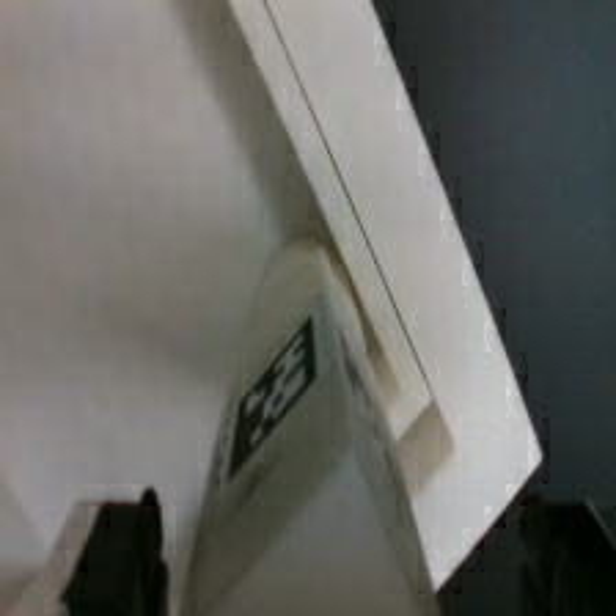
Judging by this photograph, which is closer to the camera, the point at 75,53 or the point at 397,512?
the point at 397,512

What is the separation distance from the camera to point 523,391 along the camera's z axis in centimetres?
16.0

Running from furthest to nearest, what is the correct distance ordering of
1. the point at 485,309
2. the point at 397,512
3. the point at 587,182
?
the point at 587,182 → the point at 485,309 → the point at 397,512

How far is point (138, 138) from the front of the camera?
137mm

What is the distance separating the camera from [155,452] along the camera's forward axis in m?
0.154

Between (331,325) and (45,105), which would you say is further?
(45,105)

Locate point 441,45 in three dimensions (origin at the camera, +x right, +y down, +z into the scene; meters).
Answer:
(0.041, -0.046, 0.139)

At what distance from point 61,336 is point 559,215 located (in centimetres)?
17.0

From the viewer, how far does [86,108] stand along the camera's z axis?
0.135m

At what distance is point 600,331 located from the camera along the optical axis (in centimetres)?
15.8

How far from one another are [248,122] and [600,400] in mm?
140

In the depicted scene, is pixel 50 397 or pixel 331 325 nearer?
pixel 331 325

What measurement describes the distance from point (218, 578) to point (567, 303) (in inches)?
5.56

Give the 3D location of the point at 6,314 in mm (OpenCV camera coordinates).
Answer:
(-101, 2, 144)

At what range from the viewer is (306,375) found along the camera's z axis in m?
0.082

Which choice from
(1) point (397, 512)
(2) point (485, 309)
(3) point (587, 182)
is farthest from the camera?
(3) point (587, 182)

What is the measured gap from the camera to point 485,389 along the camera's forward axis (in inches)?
5.02

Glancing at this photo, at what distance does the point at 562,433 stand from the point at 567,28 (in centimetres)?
8.1

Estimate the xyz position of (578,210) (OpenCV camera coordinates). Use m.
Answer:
(0.092, -0.018, 0.150)

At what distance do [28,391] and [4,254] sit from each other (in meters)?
0.027

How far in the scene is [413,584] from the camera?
6.3 centimetres

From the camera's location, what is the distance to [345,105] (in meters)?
0.112

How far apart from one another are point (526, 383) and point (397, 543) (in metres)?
0.117
